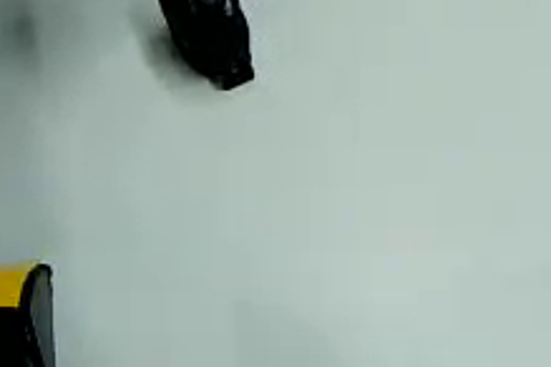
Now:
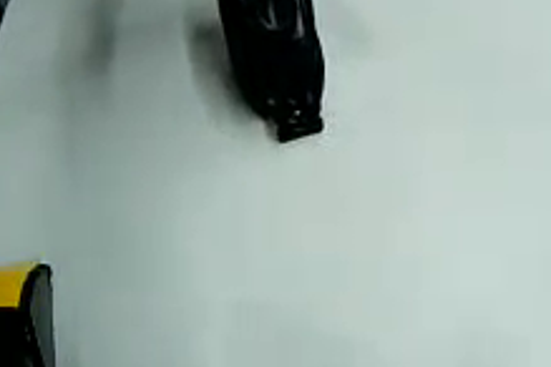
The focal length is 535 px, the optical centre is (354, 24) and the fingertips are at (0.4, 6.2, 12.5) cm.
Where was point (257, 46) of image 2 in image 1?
[199, 20]
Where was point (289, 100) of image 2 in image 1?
[227, 58]
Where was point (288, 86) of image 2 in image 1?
[223, 48]
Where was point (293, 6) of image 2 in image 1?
out of view
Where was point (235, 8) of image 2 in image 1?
out of view
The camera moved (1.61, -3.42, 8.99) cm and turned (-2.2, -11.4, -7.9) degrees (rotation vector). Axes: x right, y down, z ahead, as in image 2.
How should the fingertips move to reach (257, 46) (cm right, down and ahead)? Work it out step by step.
Match in image 1: (199, 20)
Lens distortion: small
Without the rotation = (199, 20) rotated by (2.2, 11.4, 7.9) degrees = (312, -13)
Shift in y = -13 - 46 = -59 px
Pixels from centre = -13 - 24 = -37 px
Depth = (focal length × move down - pixels from centre × move ahead) / shift = (535 × (-3.42) - (-37) × 8.99) / (-59) = (-1829.7 - (-332.63)) / (-59) = -1497.07 / (-59) = 25.4 cm
Right of the camera = (x - centre x) × depth / focal length = (257 - 354) × 25.4 / 535 = -4.6 cm
Down from the camera = (y - centre y) × depth / focal length = (46 - 24) × 25.4 / 535 = 1.0 cm
From the fingertips = (right, down, depth) - fingertips = (-4.6, 1.0, 25.4) - (0.4, 6.2, 12.5) = (-5.0, -5.2, 12.9) cm
Would closing now pinch that exact spot? no
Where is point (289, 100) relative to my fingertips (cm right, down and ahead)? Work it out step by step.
Match in image 1: (227, 58)
Lens distortion: small
Without the rotation = (227, 58) rotated by (2.2, 11.4, 7.9) degrees = (334, 27)
Shift in y = 27 - 100 = -73 px
Pixels from centre = 27 - 24 = 3 px
Depth = (focal length × move down - pixels from centre × move ahead) / shift = (535 × (-3.42) - 3 × 8.99) / (-73) = (-1829.7 - 26.97) / (-73) = -1856.67 / (-73) = 25.4 cm
Right of the camera = (x - centre x) × depth / focal length = (289 - 354) × 25.4 / 535 = -3.1 cm
Down from the camera = (y - centre y) × depth / focal length = (100 - 24) × 25.4 / 535 = 3.6 cm
From the fingertips = (right, down, depth) - fingertips = (-3.1, 3.6, 25.4) - (0.4, 6.2, 12.5) = (-3.5, -2.6, 12.9) cm
Would closing now pinch that exact spot? no
